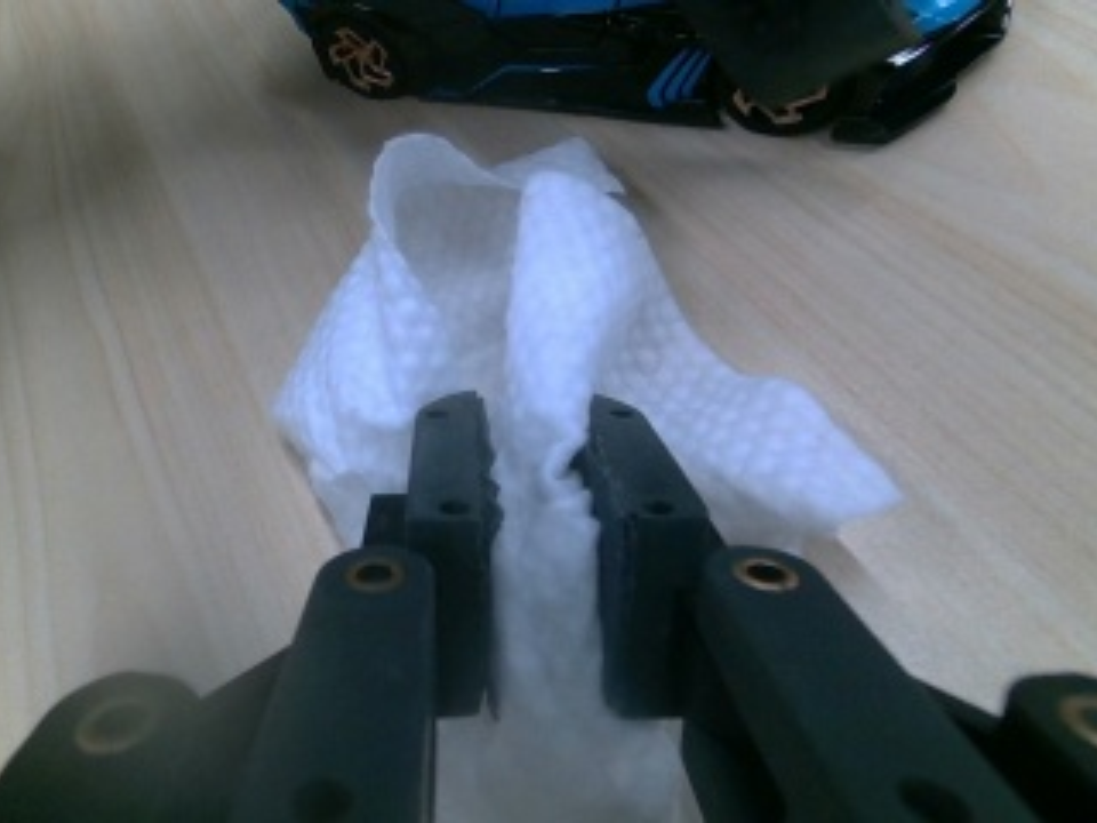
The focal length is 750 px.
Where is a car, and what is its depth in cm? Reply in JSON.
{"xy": [618, 60], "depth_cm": 14.3}
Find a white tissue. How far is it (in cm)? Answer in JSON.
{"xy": [471, 238], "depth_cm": 12.2}
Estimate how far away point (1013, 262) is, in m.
0.116
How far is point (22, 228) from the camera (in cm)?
19.3
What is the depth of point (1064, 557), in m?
0.094
